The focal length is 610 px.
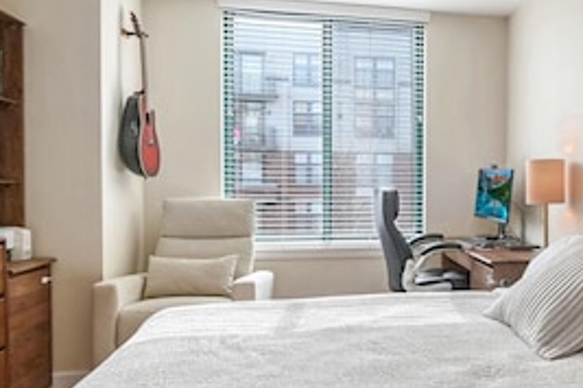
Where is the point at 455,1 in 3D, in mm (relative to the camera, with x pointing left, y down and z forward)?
(-1178, -1397, 4259)

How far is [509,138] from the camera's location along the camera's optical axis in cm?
450

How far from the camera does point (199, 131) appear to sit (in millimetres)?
4676

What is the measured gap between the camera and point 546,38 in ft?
12.1

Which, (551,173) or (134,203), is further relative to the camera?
(134,203)

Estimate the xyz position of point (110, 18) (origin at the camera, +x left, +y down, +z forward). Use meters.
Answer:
(0.99, -1.02, 3.93)

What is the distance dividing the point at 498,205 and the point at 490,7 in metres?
1.51

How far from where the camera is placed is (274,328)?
2.27 m

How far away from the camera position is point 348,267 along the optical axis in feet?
15.3

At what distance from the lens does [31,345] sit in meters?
3.61

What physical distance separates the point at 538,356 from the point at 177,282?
8.41 feet

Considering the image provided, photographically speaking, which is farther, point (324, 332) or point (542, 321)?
point (324, 332)

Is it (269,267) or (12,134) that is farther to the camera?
(269,267)

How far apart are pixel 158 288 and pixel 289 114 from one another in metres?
1.59

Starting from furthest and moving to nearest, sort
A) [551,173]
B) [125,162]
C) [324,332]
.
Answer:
1. [125,162]
2. [551,173]
3. [324,332]

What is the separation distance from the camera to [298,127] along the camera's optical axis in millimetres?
4737

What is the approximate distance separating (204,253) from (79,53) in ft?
4.57

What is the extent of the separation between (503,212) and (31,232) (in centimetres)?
283

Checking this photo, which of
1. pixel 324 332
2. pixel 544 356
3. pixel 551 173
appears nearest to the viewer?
pixel 544 356

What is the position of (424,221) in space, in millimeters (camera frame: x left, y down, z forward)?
(-1042, 213, 4681)

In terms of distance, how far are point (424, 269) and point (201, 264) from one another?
1.40m

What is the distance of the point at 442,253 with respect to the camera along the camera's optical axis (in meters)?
4.21

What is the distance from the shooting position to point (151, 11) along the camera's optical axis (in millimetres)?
4643
